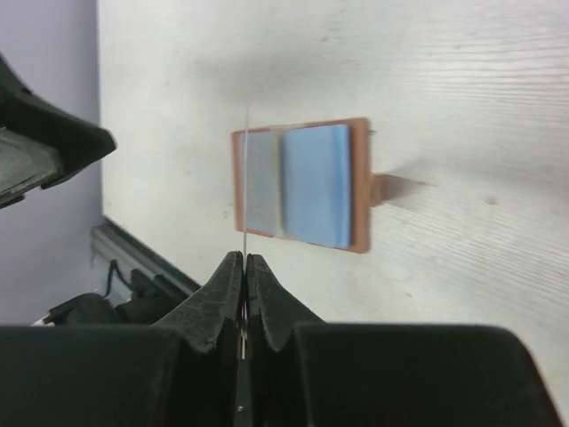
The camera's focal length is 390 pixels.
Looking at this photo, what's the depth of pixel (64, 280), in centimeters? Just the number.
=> 73.0
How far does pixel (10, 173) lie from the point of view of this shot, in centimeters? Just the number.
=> 19.1
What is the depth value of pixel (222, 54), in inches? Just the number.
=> 15.6
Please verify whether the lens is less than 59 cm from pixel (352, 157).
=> yes
